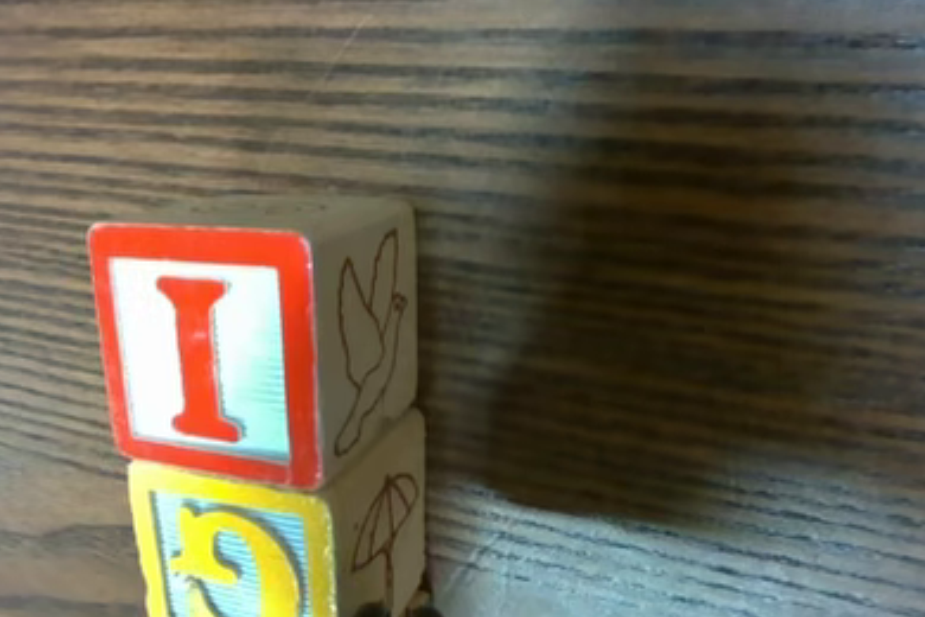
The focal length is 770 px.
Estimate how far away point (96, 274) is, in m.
0.090
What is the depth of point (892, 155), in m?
0.082
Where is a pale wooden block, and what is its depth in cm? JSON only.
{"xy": [259, 312], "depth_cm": 8.3}
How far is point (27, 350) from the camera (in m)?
0.141
